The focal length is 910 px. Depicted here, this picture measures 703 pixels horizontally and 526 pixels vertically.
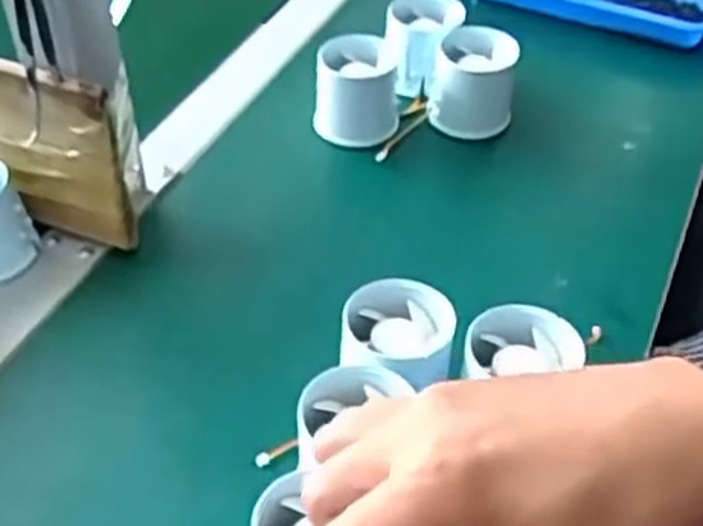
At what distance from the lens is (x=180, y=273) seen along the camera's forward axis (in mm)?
521

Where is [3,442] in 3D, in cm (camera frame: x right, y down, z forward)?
(-16.9, 8.8, 43.2)

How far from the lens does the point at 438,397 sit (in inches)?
11.63

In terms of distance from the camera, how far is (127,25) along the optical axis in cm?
137.6

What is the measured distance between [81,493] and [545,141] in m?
0.39

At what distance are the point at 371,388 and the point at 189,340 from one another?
130 mm

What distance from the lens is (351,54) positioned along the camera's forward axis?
2.006 ft

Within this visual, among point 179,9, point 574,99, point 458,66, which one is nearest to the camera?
point 458,66

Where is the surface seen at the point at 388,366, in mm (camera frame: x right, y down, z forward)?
(16, 46, 399)

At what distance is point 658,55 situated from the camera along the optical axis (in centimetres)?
70.9

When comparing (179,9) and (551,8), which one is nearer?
(551,8)

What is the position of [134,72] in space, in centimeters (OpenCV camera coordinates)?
(-34.3, -30.0, 143.8)

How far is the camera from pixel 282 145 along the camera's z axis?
0.60 metres

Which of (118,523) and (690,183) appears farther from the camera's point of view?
(690,183)

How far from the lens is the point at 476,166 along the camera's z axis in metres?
0.61

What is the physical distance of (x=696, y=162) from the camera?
61.1 centimetres

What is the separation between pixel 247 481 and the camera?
0.41m

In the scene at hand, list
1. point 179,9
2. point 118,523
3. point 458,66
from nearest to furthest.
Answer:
1. point 118,523
2. point 458,66
3. point 179,9

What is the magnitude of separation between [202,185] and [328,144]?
0.09 metres

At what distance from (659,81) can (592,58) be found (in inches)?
2.30

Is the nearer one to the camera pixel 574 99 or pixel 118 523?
pixel 118 523

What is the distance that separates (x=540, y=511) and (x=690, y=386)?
0.07m
